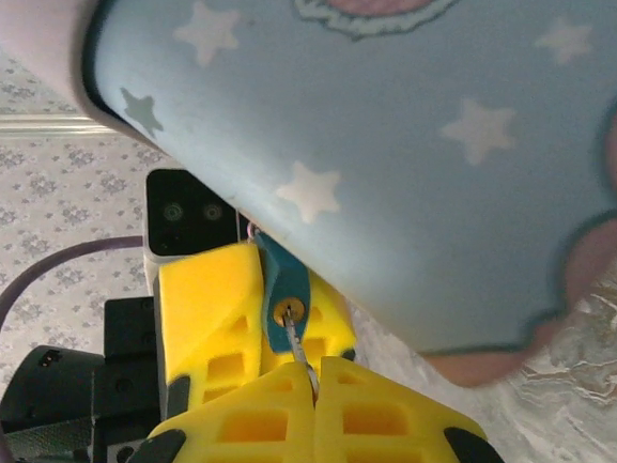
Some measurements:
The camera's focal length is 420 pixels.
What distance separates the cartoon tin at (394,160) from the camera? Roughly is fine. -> 46 mm
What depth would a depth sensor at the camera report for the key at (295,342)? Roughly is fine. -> 106 mm
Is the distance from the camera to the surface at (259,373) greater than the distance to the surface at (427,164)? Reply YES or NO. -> YES
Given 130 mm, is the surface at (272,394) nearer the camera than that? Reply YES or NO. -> YES
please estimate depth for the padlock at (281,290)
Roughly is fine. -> 101 mm
